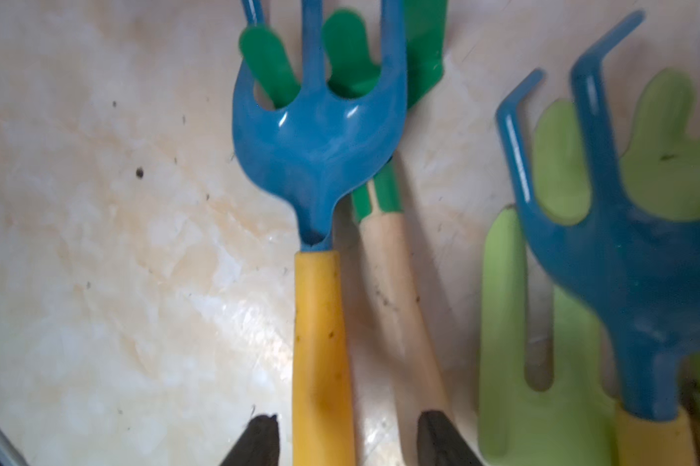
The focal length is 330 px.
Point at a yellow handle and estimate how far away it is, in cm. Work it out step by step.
Position in the image: (321, 350)
Edge pixels: (291, 397), (352, 396)
Apparent size = sqrt((352 - 291)^2 + (397 - 396)^2) = 61 px
True size ≈ 2.2 cm
Distance = focal length * true size / apparent size = 330 * 2.2 / 61 = 11.9 cm
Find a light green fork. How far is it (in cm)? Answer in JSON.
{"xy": [528, 396], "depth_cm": 12.5}
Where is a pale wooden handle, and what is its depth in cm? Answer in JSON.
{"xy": [396, 267], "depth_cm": 12.3}
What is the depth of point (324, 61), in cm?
13.0
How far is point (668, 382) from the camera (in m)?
0.097
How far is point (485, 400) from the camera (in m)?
0.126
